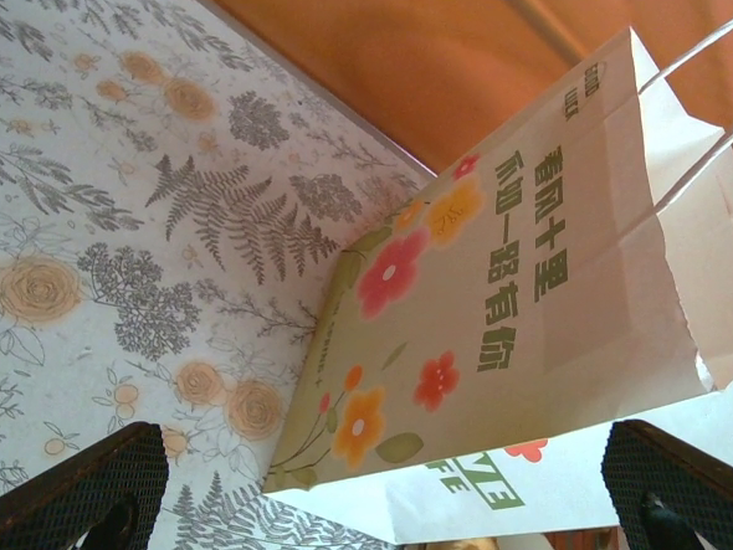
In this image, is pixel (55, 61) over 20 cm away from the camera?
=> yep
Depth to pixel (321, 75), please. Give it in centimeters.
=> 52.9
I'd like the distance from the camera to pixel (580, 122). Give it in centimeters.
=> 21.9
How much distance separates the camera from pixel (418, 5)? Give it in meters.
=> 0.453
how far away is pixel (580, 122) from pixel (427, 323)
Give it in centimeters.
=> 11.9
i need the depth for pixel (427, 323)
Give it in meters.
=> 0.246
